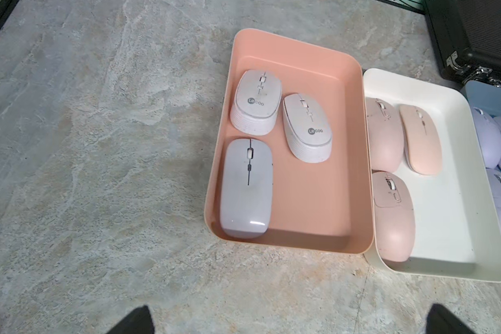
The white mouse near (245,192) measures 5.5 centimeters across.
